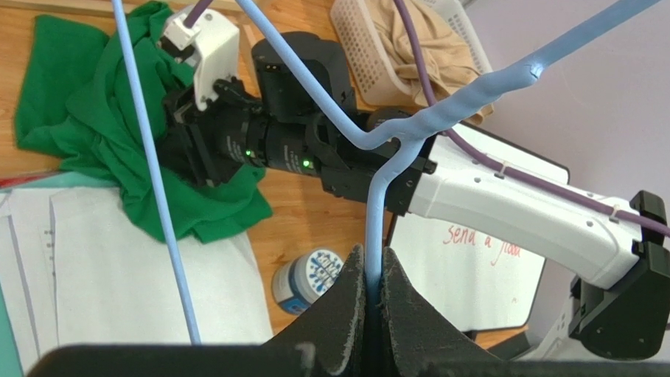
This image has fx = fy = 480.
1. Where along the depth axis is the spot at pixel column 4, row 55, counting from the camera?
50 centimeters
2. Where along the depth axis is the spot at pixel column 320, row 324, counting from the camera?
9 centimeters
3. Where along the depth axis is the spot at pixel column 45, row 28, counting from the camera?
53 centimeters
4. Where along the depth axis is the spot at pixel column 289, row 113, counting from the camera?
38 centimeters
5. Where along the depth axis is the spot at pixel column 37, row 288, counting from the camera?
40 centimeters
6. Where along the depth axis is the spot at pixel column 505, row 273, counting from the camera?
75 centimeters
